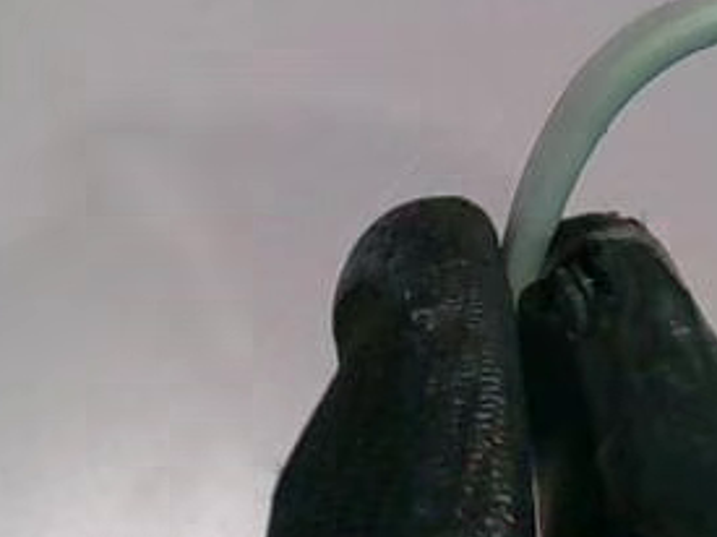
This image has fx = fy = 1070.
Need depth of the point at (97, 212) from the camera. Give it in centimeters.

17.6

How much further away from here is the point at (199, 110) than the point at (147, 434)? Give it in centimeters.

4.5

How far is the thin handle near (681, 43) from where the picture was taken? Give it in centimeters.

9.2

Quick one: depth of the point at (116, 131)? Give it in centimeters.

18.9

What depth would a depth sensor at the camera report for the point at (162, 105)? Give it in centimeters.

19.8

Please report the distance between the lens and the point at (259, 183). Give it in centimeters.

19.3

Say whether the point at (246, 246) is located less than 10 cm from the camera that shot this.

Nope.

